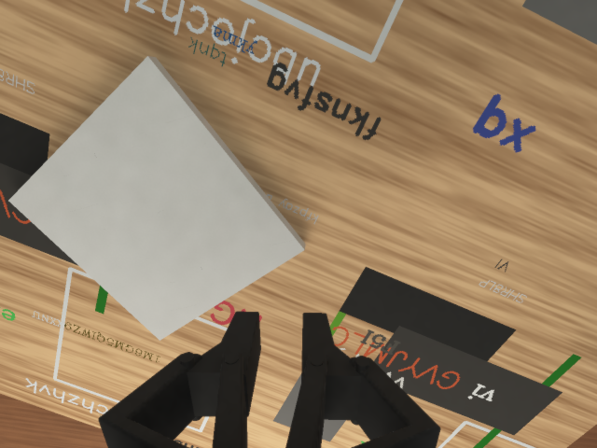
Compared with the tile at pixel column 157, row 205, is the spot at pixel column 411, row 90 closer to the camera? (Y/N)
Y.
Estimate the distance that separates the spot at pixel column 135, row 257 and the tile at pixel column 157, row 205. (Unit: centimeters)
Approximately 3.3 centimeters.
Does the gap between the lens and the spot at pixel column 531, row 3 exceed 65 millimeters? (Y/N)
Y.
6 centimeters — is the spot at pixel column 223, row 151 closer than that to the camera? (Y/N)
N.
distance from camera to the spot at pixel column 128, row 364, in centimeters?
Approximately 21.0 centimeters.
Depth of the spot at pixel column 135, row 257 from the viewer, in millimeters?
Approximately 168 millimeters.
